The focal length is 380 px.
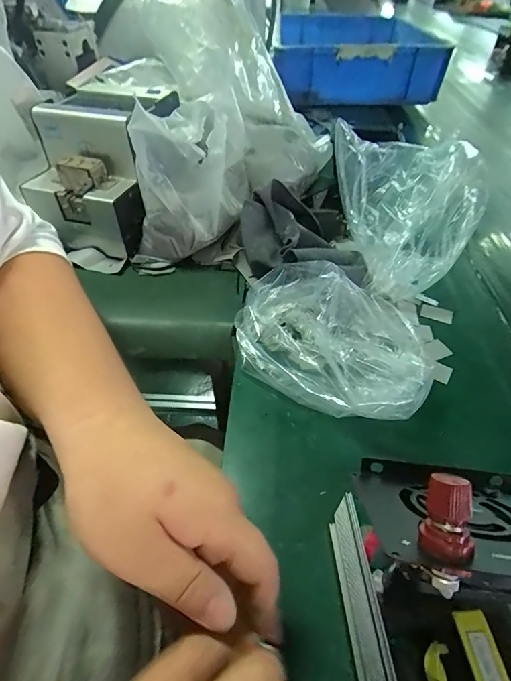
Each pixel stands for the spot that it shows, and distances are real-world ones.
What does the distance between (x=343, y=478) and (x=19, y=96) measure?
1.824 ft

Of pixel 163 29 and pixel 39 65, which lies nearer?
pixel 163 29

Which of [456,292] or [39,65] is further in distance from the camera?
[39,65]

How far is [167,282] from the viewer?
0.45 meters

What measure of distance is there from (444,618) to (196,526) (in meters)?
0.15

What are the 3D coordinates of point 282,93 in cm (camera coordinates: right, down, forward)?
(4.3, -38.8, 59.7)

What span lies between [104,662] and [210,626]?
0.12 m

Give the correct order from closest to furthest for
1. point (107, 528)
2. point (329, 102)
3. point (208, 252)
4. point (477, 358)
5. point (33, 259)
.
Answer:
point (107, 528)
point (33, 259)
point (477, 358)
point (208, 252)
point (329, 102)

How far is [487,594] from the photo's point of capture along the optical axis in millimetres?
159

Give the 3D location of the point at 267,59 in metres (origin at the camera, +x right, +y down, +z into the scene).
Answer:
(0.018, -0.432, 0.584)

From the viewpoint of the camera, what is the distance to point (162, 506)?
0.17 m

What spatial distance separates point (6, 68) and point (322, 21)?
1426 mm

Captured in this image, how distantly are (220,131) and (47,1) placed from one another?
0.43 meters

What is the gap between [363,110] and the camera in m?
0.94

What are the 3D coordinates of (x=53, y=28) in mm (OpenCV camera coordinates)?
(-290, -448, 546)

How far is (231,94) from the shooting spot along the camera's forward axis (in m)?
0.48

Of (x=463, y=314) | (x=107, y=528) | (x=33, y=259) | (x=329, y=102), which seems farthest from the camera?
(x=329, y=102)

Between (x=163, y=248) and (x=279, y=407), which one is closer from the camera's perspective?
(x=279, y=407)

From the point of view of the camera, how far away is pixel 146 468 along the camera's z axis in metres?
0.19

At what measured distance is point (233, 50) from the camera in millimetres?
524

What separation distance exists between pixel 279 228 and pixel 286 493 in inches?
11.87

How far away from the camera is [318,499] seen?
278 mm

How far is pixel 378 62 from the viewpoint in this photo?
935mm
